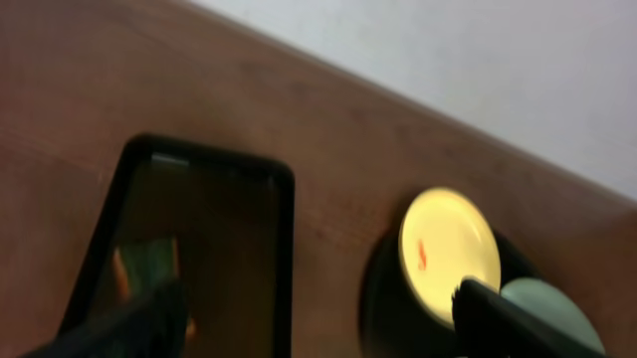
What distance is point (480, 182) from the camera at? Use inches.
Answer: About 24.3 inches.
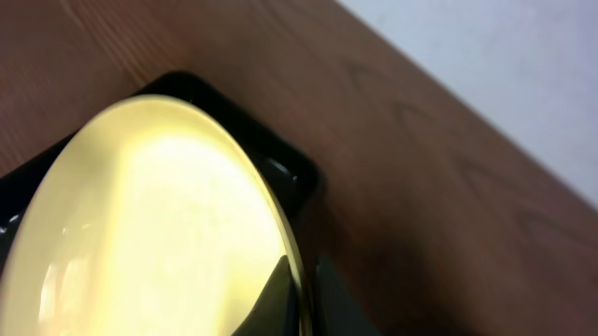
What distance is point (296, 189) from the camera at? Use inches.
Answer: About 12.0 inches.
